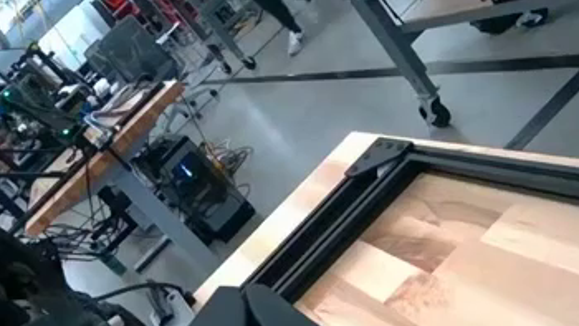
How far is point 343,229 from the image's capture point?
56.3cm

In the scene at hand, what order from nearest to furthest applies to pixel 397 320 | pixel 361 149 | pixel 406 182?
pixel 397 320 < pixel 406 182 < pixel 361 149

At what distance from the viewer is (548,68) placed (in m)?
2.055

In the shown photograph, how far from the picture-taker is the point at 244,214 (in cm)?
264.8

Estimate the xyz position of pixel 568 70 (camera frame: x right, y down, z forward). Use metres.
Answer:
(0.903, -0.298, 1.972)

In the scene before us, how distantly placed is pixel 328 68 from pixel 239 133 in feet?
2.395

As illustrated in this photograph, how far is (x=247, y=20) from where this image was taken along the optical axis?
533.4cm

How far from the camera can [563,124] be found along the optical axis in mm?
1768

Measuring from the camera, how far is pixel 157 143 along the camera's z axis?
100.36 inches

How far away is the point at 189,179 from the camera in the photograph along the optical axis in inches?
101.03

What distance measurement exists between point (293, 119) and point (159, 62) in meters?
2.005

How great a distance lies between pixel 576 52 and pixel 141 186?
1.598 metres

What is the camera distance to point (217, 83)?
16.433ft

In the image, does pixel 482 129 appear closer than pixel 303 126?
Yes

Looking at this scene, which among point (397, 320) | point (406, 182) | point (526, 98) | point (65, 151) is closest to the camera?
point (397, 320)

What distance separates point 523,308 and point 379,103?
7.698ft

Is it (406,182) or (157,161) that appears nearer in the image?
(406,182)

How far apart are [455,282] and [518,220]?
6.9 cm

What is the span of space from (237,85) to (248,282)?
4232 millimetres

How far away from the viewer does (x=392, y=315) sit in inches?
17.90

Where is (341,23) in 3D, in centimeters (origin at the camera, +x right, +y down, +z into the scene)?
(35.0, -99.5, 407.7)

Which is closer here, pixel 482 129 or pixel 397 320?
pixel 397 320

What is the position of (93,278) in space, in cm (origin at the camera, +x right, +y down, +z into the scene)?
(-117.7, 69.3, 302.3)
